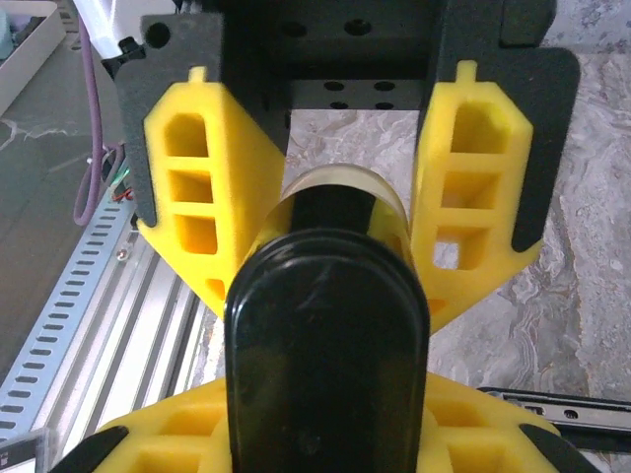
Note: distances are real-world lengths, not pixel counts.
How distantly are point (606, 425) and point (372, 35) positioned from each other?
28.9cm

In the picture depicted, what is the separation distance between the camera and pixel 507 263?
81 mm

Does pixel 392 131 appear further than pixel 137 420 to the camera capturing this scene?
Yes

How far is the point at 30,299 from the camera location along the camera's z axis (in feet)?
1.146

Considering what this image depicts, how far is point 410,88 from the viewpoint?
118 mm

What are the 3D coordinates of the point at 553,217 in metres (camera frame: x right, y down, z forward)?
(0.235, -0.020, 0.380)

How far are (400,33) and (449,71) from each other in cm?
2.9

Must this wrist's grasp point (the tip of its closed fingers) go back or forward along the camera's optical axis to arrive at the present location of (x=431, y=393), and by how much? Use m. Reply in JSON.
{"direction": "back", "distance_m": 0.020}

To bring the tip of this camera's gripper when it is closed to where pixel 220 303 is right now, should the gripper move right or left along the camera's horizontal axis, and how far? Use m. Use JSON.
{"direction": "left", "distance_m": 0.025}

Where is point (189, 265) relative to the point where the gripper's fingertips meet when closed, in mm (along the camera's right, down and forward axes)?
(-32, -28, 1)

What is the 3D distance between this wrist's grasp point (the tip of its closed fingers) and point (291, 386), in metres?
0.045

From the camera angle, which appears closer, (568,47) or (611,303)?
(611,303)

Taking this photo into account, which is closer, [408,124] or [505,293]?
[505,293]

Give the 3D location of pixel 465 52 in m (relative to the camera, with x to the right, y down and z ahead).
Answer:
(0.028, -0.035, 0.072)

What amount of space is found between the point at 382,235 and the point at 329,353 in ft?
0.059

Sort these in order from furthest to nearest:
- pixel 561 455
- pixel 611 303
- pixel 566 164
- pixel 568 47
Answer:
1. pixel 568 47
2. pixel 566 164
3. pixel 611 303
4. pixel 561 455

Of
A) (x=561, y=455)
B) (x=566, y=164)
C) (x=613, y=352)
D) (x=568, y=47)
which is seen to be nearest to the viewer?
(x=561, y=455)

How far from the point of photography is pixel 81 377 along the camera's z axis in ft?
0.996

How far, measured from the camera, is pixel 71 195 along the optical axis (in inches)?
16.62

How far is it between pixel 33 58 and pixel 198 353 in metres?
0.533

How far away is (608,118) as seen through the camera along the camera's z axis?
462mm

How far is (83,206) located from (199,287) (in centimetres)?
38.4

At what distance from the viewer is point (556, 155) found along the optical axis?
0.074 meters

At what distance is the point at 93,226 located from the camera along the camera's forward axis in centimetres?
39.4

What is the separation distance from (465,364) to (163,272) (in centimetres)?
27.5

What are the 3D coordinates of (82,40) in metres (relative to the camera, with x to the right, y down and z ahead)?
(-0.188, -0.157, 0.306)

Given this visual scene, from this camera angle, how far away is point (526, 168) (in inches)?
2.96
